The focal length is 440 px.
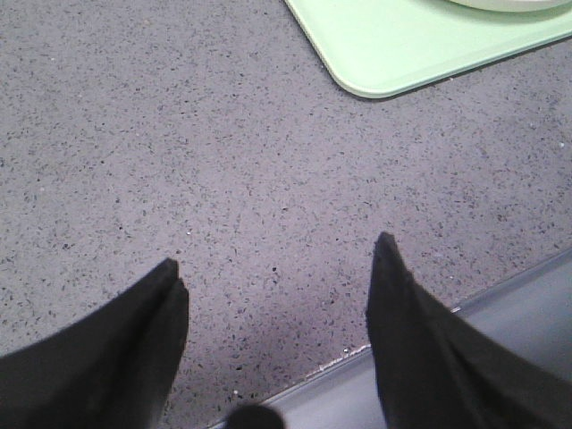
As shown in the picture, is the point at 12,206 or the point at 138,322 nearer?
the point at 138,322

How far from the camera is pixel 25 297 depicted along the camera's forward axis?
0.833 feet

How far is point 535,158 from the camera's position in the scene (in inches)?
12.41

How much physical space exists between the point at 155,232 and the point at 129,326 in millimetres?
203

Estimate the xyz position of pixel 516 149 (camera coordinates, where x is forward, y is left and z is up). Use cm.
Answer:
(31.8, -16.5, 3.2)

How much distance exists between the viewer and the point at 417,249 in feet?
0.911

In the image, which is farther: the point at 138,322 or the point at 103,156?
the point at 103,156

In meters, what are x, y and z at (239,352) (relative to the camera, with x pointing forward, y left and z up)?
(0.244, 0.026, -0.088)

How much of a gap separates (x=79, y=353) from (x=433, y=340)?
0.062 meters

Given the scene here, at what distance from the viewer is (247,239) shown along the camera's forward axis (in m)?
0.277

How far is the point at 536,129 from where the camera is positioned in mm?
328

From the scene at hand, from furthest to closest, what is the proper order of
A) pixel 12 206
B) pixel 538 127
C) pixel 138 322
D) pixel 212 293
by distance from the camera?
pixel 538 127 → pixel 12 206 → pixel 212 293 → pixel 138 322

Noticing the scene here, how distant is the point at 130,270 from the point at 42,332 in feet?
0.183

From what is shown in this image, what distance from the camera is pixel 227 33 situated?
363mm

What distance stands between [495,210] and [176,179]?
214 mm

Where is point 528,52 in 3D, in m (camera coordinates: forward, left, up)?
(0.367, -0.201, 0.118)

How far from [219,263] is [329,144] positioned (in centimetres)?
11.6

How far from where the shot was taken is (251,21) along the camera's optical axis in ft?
1.217

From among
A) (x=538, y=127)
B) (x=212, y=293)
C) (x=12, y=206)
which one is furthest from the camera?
(x=538, y=127)

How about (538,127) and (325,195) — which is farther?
(538,127)

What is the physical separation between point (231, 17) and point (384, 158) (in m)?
0.181

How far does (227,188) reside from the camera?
0.965 feet

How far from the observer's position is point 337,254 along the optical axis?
0.274 meters
